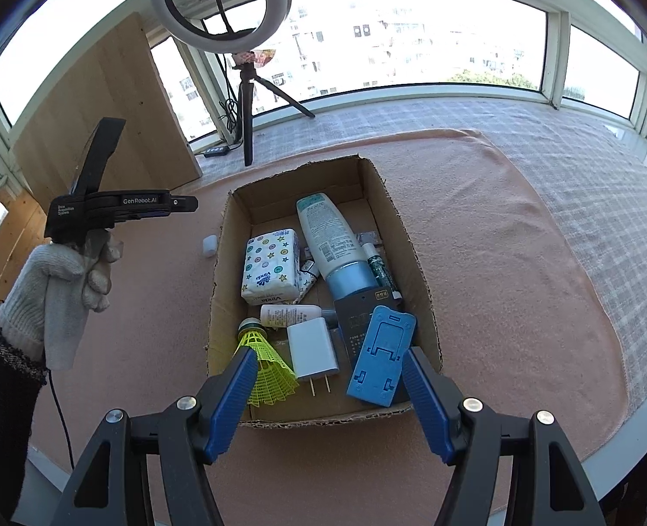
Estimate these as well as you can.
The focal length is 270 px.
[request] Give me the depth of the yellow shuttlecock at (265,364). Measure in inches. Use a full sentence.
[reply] From the lens, the yellow shuttlecock at (265,364) is about 7.3 inches away.
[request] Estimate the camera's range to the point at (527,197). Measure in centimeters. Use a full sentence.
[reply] The camera sees the point at (527,197) at a depth of 28.0 centimeters.
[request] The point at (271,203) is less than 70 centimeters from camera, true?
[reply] Yes
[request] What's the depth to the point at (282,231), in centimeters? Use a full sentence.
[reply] Relative to the camera, the point at (282,231) sits at a depth of 27.7 centimeters.
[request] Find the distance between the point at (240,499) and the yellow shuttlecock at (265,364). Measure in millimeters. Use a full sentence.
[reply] A straight line from the point at (240,499) to the yellow shuttlecock at (265,364) would be 145 millimeters long.
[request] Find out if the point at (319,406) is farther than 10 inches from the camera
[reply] No
